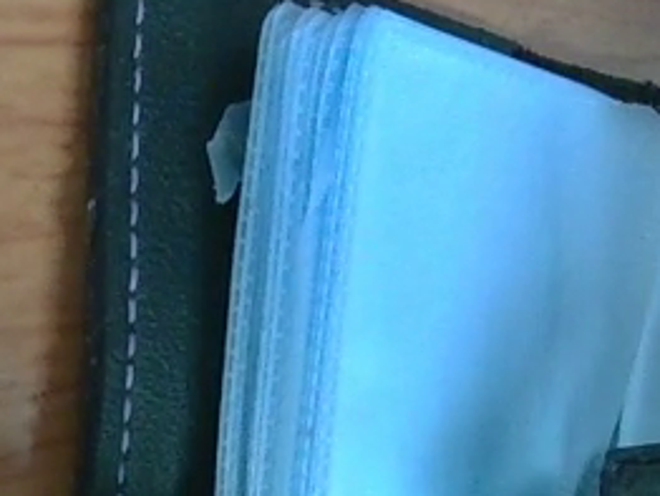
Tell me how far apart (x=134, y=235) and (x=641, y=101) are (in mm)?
88

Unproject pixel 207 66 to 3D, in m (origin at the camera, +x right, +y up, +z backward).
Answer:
(-0.012, 0.017, -0.094)

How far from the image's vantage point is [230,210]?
0.10 m

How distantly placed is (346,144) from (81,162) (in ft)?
0.08

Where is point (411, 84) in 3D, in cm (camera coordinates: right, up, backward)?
(0.8, 1.6, -10.0)

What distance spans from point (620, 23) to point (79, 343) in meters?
0.10

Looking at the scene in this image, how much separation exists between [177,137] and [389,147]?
0.068ft

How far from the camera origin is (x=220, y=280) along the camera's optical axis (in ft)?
0.32

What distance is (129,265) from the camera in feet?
0.30

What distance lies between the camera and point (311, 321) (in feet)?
0.31

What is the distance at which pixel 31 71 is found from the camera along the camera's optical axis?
0.09 metres

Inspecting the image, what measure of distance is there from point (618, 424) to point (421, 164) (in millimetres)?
57

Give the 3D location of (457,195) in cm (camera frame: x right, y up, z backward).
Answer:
(1.3, 0.5, -10.7)

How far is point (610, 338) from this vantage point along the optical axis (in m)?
0.13

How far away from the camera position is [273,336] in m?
0.09

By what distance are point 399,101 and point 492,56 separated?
0.02 meters

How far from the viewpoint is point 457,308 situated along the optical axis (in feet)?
0.36

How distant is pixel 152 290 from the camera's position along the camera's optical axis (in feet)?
0.30
